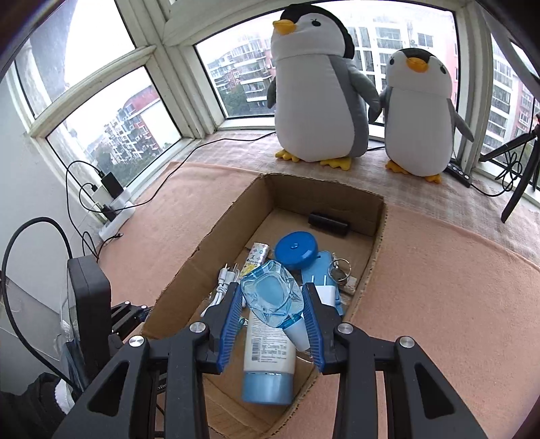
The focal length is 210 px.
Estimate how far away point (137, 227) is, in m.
0.411
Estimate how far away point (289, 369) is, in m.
0.152
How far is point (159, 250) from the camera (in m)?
0.339
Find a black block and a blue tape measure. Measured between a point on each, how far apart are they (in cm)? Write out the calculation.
Black block: at (328, 224), depth ≈ 25.0 cm
Blue tape measure: at (296, 250), depth ≈ 23.1 cm
Offset across the image ≈ 5.2 cm
Depth offset = 25.0 - 23.1 = 1.9 cm
Total distance = √(offset across the image² + depth offset²) = √(5.2² + 1.9²) = 5.5 cm
